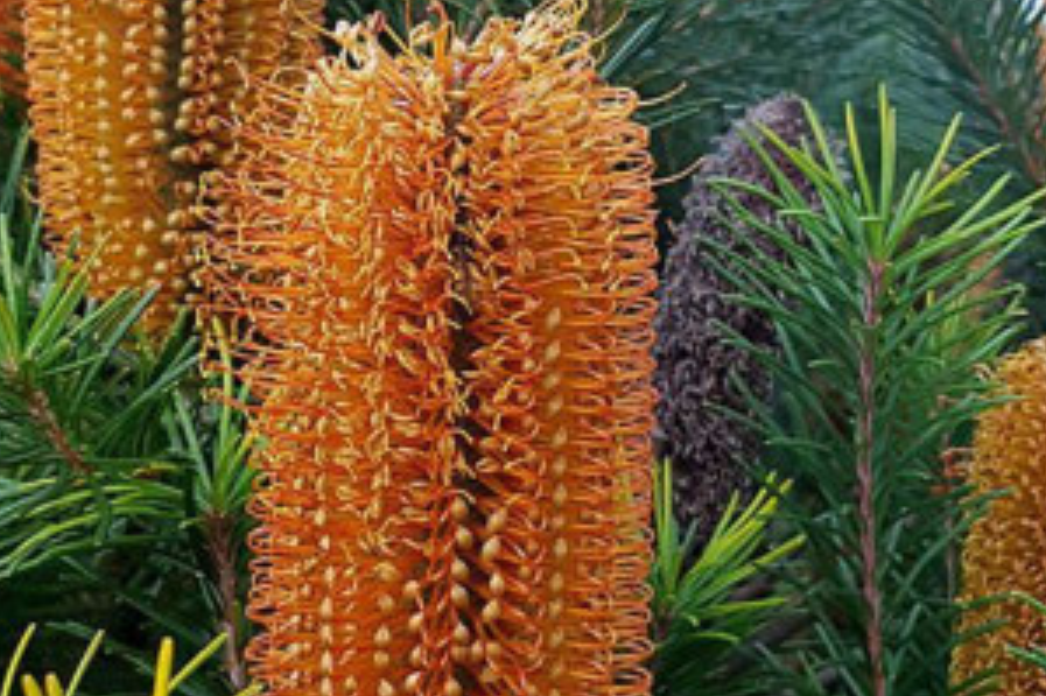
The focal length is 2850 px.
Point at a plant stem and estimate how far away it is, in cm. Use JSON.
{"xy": [865, 519], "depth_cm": 53.7}
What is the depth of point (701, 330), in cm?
54.8
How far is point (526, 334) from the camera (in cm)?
42.5
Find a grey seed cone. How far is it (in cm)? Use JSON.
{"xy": [718, 320], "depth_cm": 54.6}
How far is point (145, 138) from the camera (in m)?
0.531
